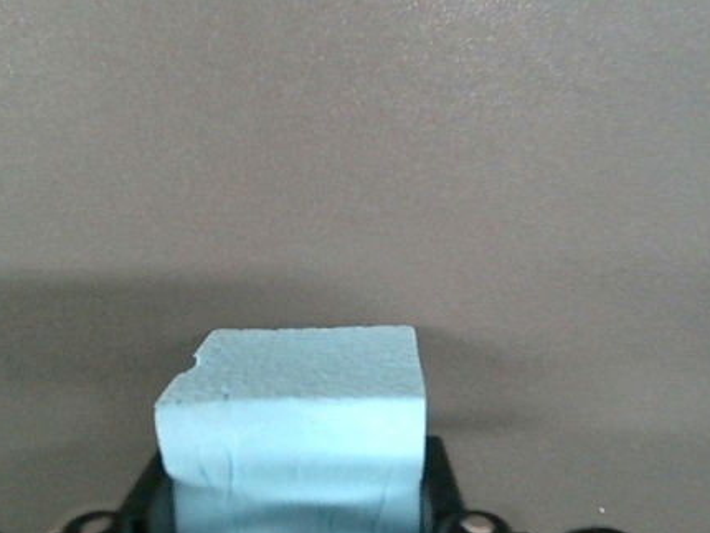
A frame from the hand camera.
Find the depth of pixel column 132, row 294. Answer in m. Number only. 0.188
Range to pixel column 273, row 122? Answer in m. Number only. 0.183
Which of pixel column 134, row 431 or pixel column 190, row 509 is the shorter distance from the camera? pixel column 190, row 509
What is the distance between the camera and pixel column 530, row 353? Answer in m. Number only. 0.200
